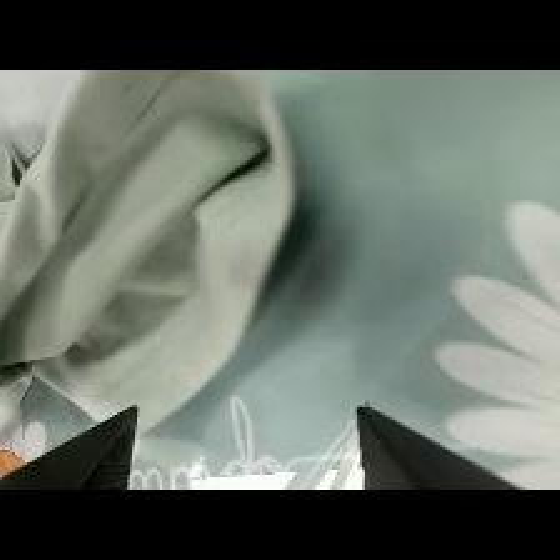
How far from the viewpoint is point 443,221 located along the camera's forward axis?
15.2 centimetres

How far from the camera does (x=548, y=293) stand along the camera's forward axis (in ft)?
0.476

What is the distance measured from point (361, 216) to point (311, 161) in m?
0.021

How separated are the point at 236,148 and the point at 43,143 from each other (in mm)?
90

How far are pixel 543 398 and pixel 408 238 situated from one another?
0.056 m

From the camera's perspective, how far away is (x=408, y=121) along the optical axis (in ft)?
0.481

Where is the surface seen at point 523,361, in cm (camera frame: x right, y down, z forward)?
(7.5, 1.3, 15.4)

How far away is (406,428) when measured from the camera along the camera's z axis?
0.173m

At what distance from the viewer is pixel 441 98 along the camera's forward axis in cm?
14.1

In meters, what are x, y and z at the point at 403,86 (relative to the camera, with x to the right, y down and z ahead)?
(0.040, -0.057, 0.144)

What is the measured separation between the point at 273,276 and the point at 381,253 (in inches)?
1.47

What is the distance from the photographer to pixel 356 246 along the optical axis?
0.549 ft

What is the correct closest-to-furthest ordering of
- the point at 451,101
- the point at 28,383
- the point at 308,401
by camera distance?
1. the point at 451,101
2. the point at 308,401
3. the point at 28,383

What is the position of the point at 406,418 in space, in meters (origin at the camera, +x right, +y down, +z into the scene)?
(0.051, 0.034, 0.179)

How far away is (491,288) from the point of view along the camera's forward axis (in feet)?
0.498

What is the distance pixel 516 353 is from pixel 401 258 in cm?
4.0

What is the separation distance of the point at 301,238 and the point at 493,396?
0.072m

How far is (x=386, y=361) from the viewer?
17.6cm

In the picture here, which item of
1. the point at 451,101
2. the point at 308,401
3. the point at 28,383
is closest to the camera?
the point at 451,101

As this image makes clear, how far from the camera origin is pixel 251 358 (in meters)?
0.203

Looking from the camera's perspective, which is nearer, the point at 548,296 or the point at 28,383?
the point at 548,296
